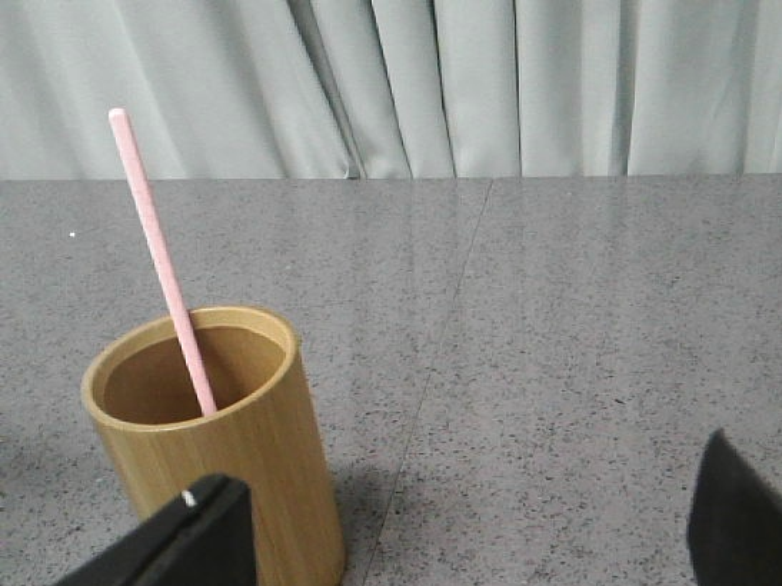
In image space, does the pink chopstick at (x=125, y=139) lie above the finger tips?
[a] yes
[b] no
a
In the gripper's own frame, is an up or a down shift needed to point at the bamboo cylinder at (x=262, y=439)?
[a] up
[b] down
b
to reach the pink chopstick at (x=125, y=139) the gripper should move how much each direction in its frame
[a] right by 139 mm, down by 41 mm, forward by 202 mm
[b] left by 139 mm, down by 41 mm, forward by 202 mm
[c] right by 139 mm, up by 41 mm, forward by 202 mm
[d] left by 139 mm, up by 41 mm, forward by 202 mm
d
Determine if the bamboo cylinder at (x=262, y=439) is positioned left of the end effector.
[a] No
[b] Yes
b
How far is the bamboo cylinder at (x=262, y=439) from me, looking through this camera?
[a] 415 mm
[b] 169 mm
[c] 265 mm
c
